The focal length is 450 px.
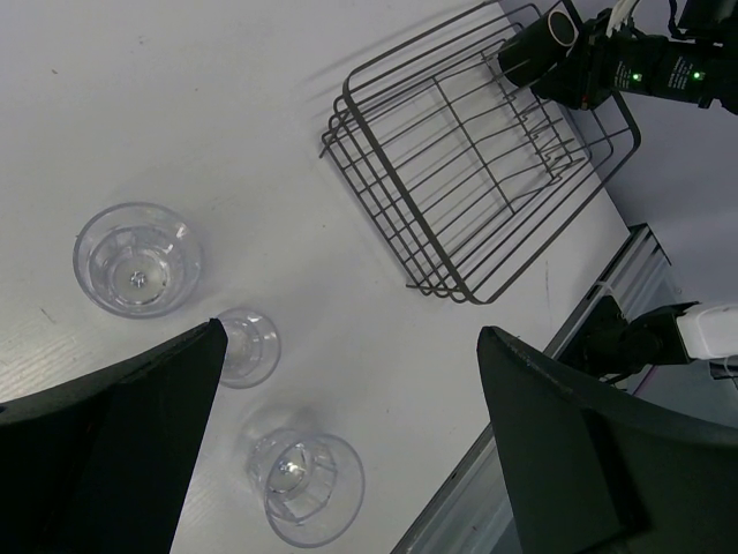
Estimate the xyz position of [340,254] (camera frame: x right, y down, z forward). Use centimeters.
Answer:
(-2.9, -2.7, 49.0)

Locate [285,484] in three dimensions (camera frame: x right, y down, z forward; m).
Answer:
(-0.077, 0.192, 0.423)

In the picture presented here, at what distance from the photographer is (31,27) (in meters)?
0.380

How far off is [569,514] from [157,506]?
0.091 metres

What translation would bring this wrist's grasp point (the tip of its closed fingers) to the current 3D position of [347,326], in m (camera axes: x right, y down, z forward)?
(-0.015, 0.031, 0.331)

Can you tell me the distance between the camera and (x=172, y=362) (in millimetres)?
112

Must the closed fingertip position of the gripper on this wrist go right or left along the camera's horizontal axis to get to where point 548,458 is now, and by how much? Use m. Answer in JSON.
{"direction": "right", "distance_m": 0.044}

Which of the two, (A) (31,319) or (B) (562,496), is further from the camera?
(A) (31,319)

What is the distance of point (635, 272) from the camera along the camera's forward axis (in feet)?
2.457

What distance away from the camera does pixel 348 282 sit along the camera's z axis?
1.606 feet

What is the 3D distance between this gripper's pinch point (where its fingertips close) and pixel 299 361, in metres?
0.312

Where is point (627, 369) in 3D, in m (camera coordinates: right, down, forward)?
(0.341, 0.118, 0.585)

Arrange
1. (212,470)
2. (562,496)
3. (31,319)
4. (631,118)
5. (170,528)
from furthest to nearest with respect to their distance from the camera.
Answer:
(631,118), (212,470), (31,319), (170,528), (562,496)

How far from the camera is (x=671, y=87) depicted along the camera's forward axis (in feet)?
1.578

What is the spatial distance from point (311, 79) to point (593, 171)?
44.5cm

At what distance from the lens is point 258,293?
440 millimetres

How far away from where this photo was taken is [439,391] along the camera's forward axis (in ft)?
1.723

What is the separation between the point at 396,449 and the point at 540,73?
1.675ft

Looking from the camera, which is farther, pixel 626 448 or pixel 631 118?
pixel 631 118

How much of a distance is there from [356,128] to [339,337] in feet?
0.787

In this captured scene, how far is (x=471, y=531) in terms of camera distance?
513 mm

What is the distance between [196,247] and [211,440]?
0.174 meters

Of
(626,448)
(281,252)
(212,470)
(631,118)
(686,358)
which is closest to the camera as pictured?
(626,448)

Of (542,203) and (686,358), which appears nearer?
(686,358)

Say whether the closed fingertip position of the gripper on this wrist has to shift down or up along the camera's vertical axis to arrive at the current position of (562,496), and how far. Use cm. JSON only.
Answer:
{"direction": "down", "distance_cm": 2.4}

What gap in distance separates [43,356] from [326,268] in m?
0.258

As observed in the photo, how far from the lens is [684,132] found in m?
0.670
